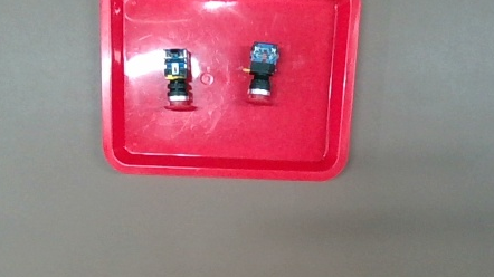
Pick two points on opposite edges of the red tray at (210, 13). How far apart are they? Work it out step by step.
Real span ≈ 33.2 cm
Edges: (101, 69), (354, 78)
Apparent span = sqrt((354 - 101)^2 + (78 - 69)^2) = 253 px
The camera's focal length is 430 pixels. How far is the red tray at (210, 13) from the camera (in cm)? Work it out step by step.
Depth = focal length * real span / apparent span = 430 * 33.2 / 253 = 56.4 cm
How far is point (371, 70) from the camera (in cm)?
59.5
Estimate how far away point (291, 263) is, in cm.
65.5
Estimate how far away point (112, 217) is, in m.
0.640
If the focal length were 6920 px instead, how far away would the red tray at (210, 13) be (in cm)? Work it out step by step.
Depth = focal length * real span / apparent span = 6920 * 33.2 / 253 = 908.1 cm
